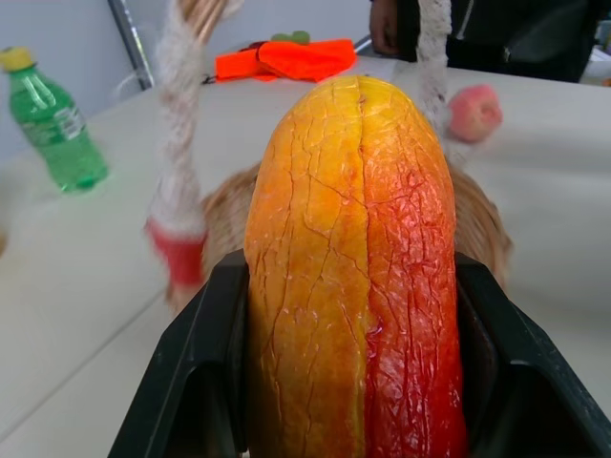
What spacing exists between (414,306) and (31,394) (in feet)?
1.061

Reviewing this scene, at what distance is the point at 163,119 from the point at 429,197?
0.312ft

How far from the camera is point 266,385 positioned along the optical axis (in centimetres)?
6.5

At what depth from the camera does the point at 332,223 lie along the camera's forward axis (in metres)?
0.067

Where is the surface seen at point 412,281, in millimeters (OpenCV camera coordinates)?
(18, 9, 64)

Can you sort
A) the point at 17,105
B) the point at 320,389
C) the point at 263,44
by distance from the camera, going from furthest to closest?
the point at 263,44 → the point at 17,105 → the point at 320,389

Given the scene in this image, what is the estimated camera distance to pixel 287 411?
0.203ft

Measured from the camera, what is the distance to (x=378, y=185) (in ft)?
0.228

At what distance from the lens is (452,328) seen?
6.6cm

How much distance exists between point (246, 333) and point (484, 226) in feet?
0.591

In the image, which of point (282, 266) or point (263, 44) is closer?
point (282, 266)

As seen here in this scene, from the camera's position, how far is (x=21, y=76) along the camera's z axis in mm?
394

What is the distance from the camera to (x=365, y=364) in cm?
5.9

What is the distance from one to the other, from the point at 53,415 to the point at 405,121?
308mm

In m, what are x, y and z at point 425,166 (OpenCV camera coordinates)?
(0.024, -0.013, 0.076)

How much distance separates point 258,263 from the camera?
7.3 cm

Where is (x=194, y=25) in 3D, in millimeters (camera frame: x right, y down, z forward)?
(-34, -63, 114)

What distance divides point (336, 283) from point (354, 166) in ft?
0.075

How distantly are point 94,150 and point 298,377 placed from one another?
0.507m

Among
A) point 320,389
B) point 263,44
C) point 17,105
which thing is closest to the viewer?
point 320,389

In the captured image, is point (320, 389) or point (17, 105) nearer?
point (320, 389)

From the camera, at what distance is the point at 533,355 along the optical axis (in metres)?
0.058

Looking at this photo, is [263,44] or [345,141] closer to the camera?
[345,141]
